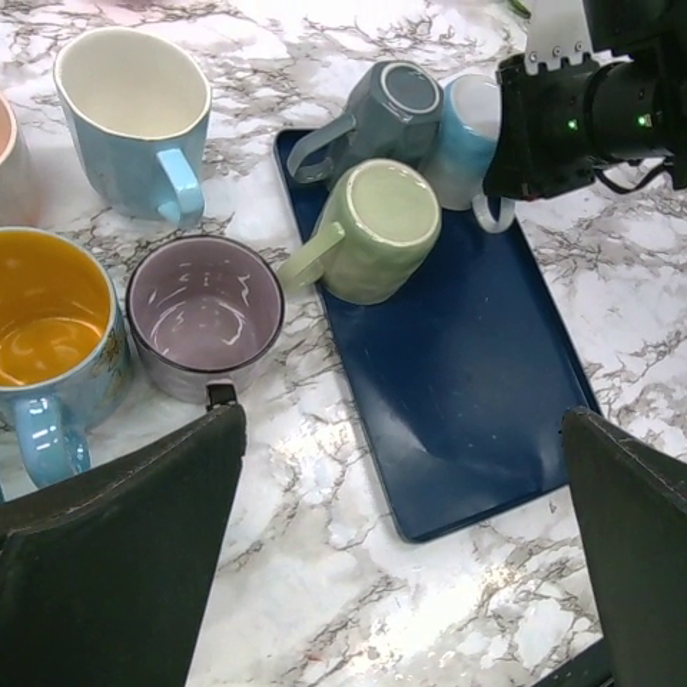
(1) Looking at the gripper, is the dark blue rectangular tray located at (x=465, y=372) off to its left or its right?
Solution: I'm going with right.
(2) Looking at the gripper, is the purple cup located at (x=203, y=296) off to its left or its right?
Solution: I'm going with left.
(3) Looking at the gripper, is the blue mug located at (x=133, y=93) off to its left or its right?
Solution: I'm going with left.
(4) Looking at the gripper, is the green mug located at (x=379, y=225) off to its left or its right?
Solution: I'm going with left.
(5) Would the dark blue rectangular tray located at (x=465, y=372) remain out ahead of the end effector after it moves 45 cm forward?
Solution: No.
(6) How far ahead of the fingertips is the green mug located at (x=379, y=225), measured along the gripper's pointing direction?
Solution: 237 mm forward.
